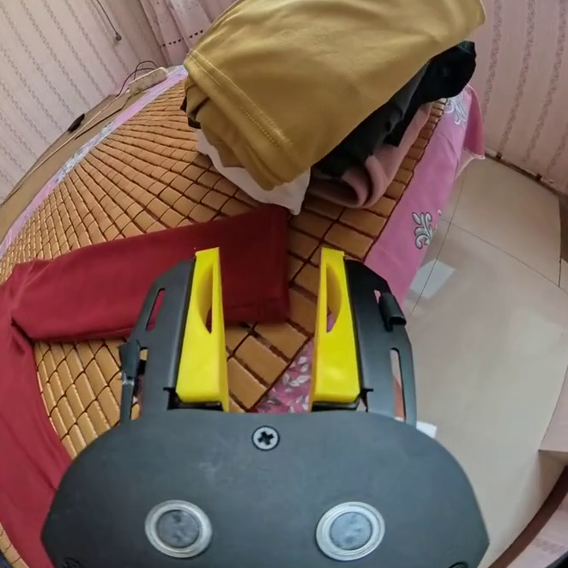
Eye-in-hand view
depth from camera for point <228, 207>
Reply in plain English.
The z-distance from the camera to point <228, 207> is 28.8 cm.
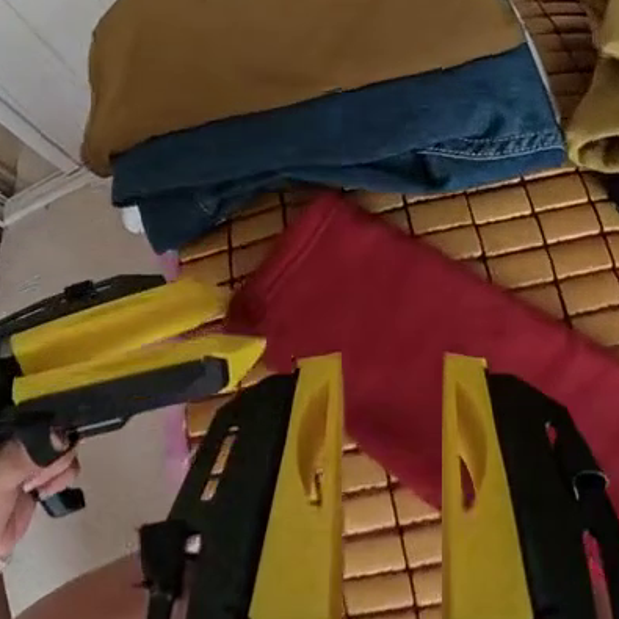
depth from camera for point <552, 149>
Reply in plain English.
The z-distance from the camera to point <552, 149> is 23.9 cm.
